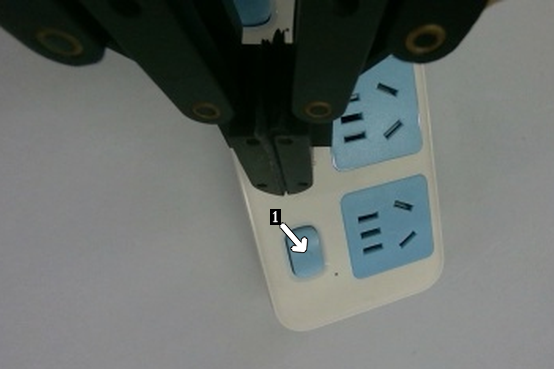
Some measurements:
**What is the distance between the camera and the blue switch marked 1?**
The camera is 11.8 cm from the blue switch marked 1.

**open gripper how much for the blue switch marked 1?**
About 1.2 cm.

